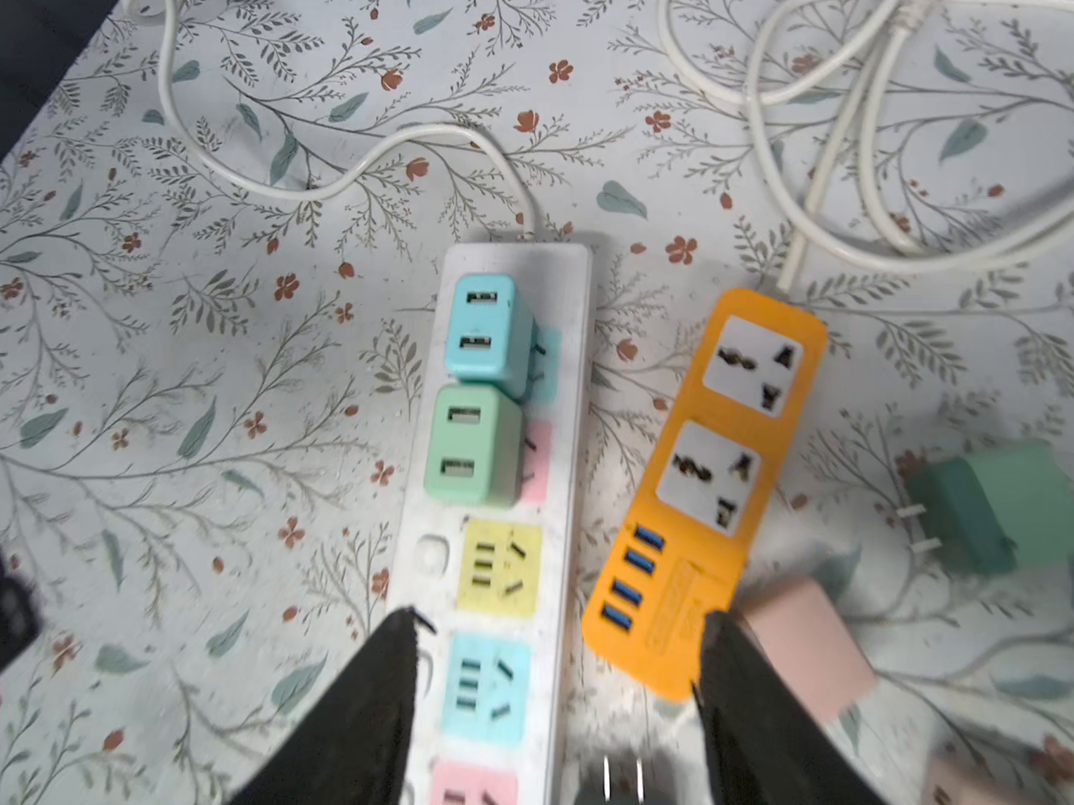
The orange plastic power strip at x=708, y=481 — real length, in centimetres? 15.8 centimetres
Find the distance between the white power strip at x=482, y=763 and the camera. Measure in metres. 0.194 metres
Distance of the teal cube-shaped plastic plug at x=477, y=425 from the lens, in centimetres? 18.7 centimetres
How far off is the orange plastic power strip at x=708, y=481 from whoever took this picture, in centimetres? 21.1 centimetres
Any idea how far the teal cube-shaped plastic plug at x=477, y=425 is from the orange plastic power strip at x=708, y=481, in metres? 0.099 metres
